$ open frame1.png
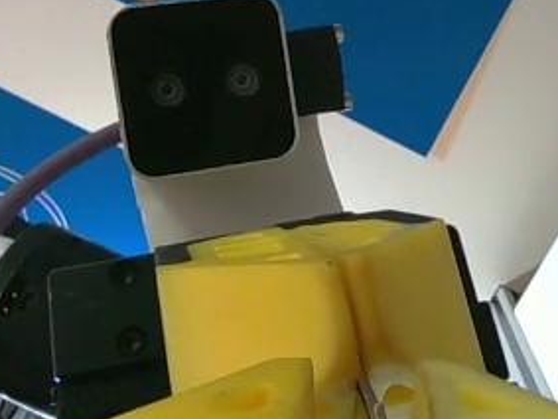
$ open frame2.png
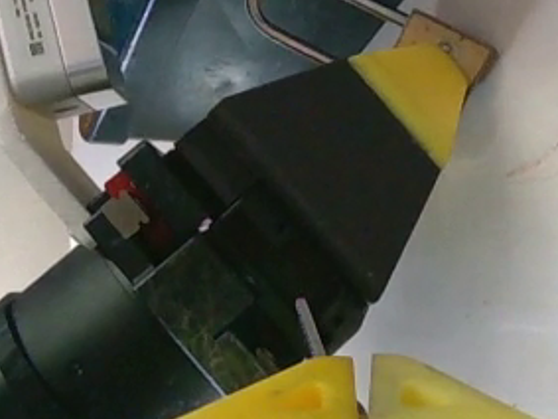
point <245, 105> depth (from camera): 17.8 centimetres
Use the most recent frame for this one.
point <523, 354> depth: 20.7 centimetres
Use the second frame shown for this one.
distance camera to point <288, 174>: 17.8 centimetres
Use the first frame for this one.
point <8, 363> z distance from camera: 24.7 centimetres
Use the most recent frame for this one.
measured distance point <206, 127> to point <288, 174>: 2.3 centimetres
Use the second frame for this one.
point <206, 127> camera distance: 18.3 centimetres
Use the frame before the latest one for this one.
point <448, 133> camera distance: 70.7 centimetres
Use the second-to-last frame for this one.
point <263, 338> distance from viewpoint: 11.1 centimetres
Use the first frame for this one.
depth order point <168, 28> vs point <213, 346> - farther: point <168, 28>
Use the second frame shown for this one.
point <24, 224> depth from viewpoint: 80.5 centimetres
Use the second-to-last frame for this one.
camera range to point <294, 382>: 8.6 centimetres
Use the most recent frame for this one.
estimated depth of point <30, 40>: 19.3 centimetres
